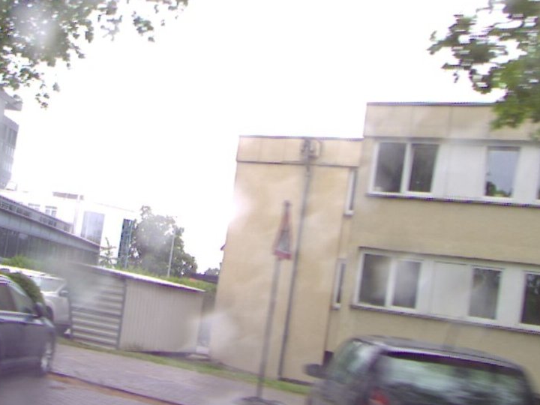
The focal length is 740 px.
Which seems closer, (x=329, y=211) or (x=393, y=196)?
(x=393, y=196)

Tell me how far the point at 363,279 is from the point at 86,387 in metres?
10.1

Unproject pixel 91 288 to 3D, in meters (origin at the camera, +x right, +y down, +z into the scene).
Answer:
(-4.94, 2.28, 20.00)

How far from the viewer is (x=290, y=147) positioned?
24574 mm

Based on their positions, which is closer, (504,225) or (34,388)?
(34,388)

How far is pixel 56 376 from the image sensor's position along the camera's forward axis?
11088 millimetres

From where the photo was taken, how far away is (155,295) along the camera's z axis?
2084cm

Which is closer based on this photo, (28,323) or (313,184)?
(28,323)

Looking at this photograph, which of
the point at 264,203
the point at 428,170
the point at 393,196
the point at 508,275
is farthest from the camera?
the point at 264,203

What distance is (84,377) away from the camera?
11.2 meters

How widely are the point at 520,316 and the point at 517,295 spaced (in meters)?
0.48

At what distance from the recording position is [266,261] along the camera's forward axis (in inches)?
952

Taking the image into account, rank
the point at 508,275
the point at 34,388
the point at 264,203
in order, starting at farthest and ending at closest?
the point at 264,203
the point at 508,275
the point at 34,388

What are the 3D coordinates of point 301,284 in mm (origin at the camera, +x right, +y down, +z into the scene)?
(949, 2516, 23586)

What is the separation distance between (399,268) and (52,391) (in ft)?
37.0

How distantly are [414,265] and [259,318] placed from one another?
6.61 m

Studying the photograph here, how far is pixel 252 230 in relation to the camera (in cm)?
2454

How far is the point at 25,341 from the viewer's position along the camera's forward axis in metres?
9.57

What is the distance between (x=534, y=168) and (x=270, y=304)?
9.01m

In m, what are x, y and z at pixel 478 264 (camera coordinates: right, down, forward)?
(4.87, 1.47, 18.44)

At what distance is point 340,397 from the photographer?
20.0 ft

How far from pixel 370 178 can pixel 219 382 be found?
773 cm

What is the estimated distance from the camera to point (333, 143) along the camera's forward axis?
947 inches
